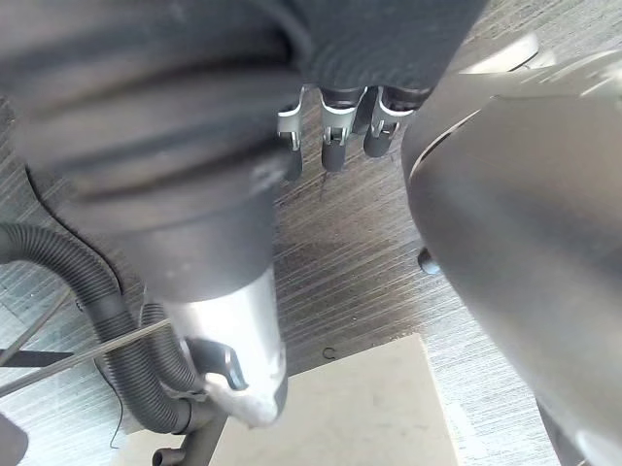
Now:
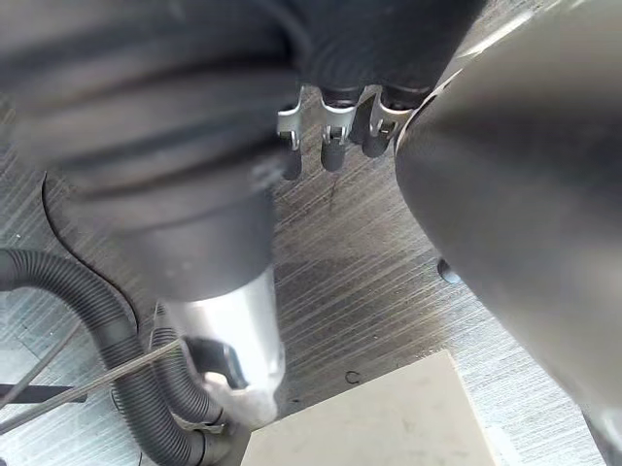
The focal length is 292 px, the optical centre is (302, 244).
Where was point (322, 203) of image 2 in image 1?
[313, 188]
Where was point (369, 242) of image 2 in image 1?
[356, 229]
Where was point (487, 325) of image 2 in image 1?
[457, 314]
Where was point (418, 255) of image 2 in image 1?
[401, 246]
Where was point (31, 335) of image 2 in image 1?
[11, 295]
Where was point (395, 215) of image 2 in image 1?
[383, 205]
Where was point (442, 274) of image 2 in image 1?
[422, 264]
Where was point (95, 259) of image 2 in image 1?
[79, 226]
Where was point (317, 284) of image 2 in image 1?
[302, 266]
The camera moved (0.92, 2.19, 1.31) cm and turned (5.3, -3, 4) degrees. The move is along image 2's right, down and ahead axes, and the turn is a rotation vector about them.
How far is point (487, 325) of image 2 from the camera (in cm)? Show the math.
Match in image 1: (457, 314)
Lens distortion: small
Without the rotation = (457, 314) rotated by (-5.3, 3, -4) degrees = (487, 334)
Disparity in y = 334 - 325 = 9 px, too small to triangulate
Estimated depth ~ 67.3 cm
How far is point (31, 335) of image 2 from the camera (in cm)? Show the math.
Match in image 1: (11, 295)
Lens distortion: small
Without the rotation = (11, 295) rotated by (-5.3, 3, -4) degrees = (39, 339)
Disparity in x = 39 - 31 = 8 px, too small to triangulate
Estimated depth ~ 91.9 cm
